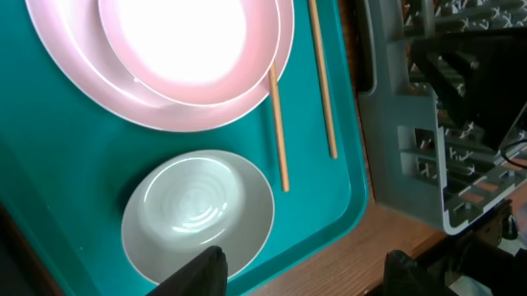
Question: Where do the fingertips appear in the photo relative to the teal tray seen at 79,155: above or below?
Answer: below

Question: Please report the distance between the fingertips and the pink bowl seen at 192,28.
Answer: 0.225 metres

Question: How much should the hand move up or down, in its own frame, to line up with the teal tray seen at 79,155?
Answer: 0.034 metres down

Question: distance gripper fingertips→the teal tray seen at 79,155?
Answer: 0.224 metres

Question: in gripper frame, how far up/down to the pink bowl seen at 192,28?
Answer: 0.052 metres up

